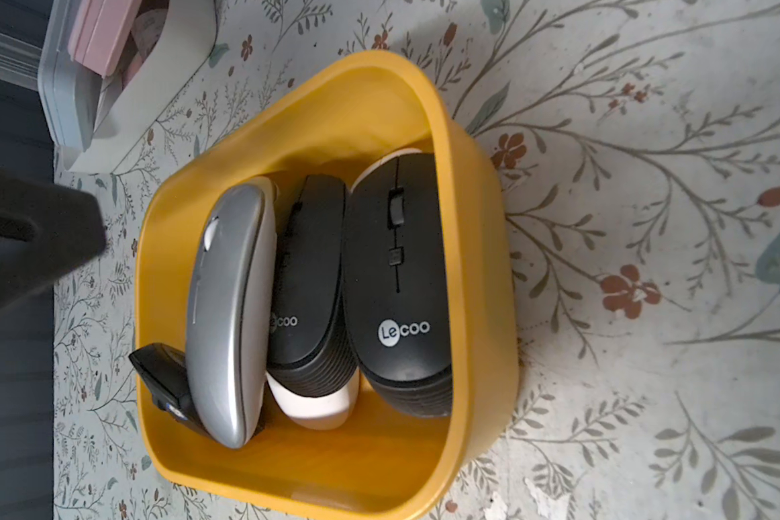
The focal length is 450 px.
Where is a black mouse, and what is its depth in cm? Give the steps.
Pixel: (393, 249)
Edge pixels: (386, 160), (402, 411)
Span in pixels = sqrt((402 - 386)^2 + (411 - 160)^2) = 252 px
True span ≈ 9.5 cm
Depth = focal length * true span / span in pixels = 450 * 9.5 / 252 = 17.0 cm
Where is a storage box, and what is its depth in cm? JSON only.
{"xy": [362, 475], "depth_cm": 20.3}
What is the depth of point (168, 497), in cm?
40.1
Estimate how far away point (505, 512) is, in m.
0.20
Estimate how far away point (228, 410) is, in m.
0.19
